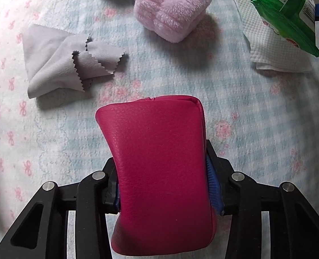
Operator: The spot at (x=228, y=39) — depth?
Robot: It's roughly 15.0 cm from the lens.
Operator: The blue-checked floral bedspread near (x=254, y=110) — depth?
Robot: It's roughly 14.7 cm from the lens.
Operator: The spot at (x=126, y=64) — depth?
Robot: It's roughly 14.7 cm from the lens.
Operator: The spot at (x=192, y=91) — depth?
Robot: It's roughly 14.6 cm from the lens.
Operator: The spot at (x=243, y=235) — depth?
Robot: It's roughly 4.9 cm from the lens.
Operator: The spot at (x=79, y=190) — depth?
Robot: It's roughly 7.1 cm from the lens.
